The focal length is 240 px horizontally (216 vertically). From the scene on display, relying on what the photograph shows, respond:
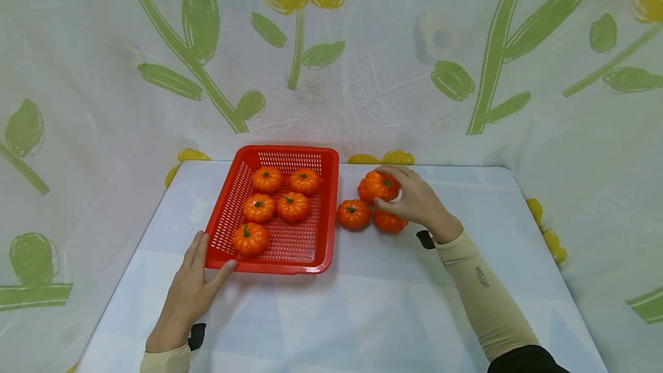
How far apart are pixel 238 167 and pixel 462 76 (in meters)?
0.559

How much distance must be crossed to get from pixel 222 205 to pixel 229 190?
0.147ft

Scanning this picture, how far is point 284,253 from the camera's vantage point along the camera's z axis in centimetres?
58.2

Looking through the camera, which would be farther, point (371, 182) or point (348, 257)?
point (348, 257)

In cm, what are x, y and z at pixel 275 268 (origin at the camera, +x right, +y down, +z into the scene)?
(-11.1, 17.6, 46.7)

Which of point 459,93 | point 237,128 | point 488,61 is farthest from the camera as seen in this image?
point 237,128

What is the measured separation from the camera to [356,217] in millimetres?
579

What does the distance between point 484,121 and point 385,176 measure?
1.067 feet

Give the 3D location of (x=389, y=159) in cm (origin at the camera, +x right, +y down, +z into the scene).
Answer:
(16.6, -8.7, 71.6)

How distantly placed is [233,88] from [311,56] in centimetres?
19.8

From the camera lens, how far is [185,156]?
723 mm

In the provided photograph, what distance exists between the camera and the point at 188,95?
1.840 feet

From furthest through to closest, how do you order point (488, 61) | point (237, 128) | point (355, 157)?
point (355, 157)
point (237, 128)
point (488, 61)

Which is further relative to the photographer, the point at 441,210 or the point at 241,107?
the point at 241,107

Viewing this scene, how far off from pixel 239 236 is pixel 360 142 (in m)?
0.410

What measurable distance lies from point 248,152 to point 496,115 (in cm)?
62.8

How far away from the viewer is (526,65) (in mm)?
490

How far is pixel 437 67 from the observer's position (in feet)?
1.646

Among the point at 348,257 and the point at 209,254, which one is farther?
the point at 348,257

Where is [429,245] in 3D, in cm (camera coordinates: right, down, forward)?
(19.0, 13.1, 48.0)

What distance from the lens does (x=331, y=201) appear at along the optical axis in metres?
0.547

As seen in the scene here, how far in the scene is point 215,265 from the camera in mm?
469

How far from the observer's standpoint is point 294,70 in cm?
51.0
